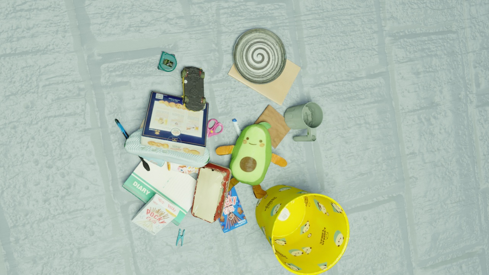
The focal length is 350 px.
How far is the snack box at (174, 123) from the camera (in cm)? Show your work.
Edges: (144, 119), (207, 131)
Physical size ≈ 18.8 cm
Size in the image = √((207 - 144)² + (131 - 119)²) = 64 px
Distance = focal length × physical size / size in the image = 350 × 18.8 / 64 = 102.8 cm
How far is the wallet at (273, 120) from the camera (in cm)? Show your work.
Edges: (259, 115), (284, 137)
Physical size ≈ 10.8 cm
Size in the image = √((284 - 259)² + (137 - 115)²) = 33 px
Distance = focal length × physical size / size in the image = 350 × 10.8 / 33 = 114.5 cm
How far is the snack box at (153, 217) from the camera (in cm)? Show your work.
Edges: (169, 201), (144, 229)
Physical size ≈ 11.2 cm
Size in the image = √((169 - 144)² + (229 - 201)²) = 38 px
Distance = focal length × physical size / size in the image = 350 × 11.2 / 38 = 103.2 cm
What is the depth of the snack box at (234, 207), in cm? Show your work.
Edges: (228, 191), (241, 226)
Physical size ≈ 12.0 cm
Size in the image = √((241 - 228)² + (226 - 191)²) = 37 px
Distance = focal length × physical size / size in the image = 350 × 12.0 / 37 = 113.5 cm
